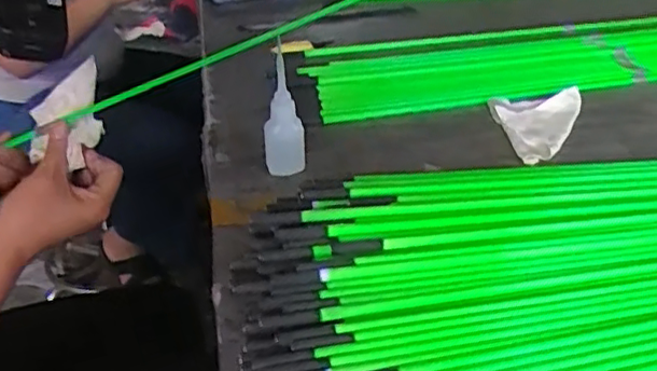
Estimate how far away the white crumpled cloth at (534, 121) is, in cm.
70.0
